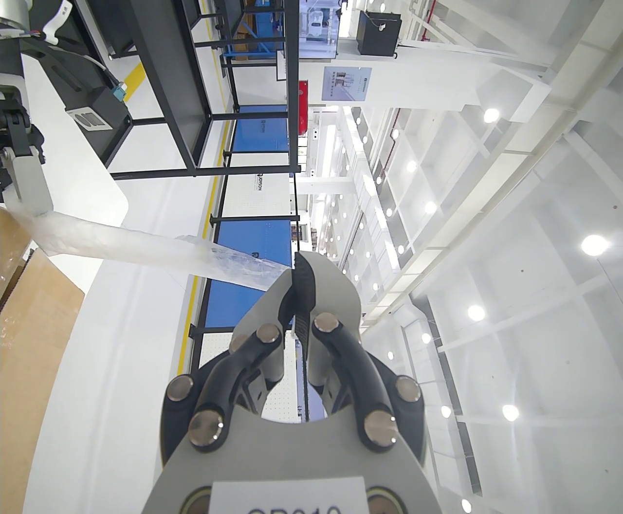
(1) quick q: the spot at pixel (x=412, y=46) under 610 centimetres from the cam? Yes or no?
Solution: yes
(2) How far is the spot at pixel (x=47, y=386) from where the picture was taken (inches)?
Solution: ~10.2 inches
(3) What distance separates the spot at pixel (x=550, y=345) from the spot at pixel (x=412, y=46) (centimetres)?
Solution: ~443.0 centimetres
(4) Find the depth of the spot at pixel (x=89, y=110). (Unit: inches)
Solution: ~9.3 inches
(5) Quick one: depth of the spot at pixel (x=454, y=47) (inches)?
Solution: ~102.7 inches
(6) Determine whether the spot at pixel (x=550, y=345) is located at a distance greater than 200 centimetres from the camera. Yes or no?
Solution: yes
